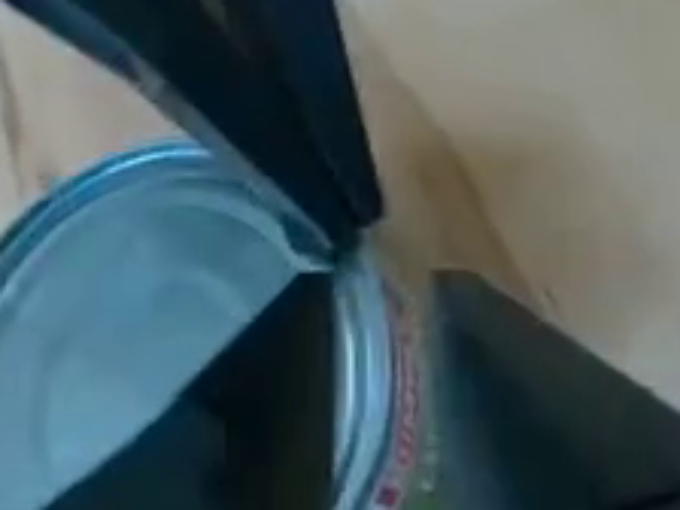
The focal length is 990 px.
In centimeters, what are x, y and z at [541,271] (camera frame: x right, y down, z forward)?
(3.4, 0.2, 16.9)

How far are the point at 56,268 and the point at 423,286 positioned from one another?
63 mm

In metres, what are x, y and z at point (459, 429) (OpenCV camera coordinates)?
(0.011, 0.016, 0.093)

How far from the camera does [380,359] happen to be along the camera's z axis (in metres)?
0.140

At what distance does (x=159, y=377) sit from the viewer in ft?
0.495

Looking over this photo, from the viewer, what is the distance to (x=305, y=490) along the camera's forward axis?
6.7 cm

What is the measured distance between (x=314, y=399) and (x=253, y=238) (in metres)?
0.076

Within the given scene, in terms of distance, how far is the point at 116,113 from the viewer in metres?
0.220

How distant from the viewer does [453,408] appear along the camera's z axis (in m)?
0.094

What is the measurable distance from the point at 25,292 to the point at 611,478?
0.384 ft

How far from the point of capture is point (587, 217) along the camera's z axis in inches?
6.67

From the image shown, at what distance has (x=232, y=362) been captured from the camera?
0.268 ft

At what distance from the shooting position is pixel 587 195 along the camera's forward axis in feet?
0.560

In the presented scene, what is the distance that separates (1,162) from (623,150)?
5.55 inches

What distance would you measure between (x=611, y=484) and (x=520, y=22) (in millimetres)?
138

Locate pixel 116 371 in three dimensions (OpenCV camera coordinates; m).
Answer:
(-0.034, 0.018, 0.153)

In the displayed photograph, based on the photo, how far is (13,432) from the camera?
15.4 centimetres

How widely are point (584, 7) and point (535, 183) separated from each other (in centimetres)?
3.7
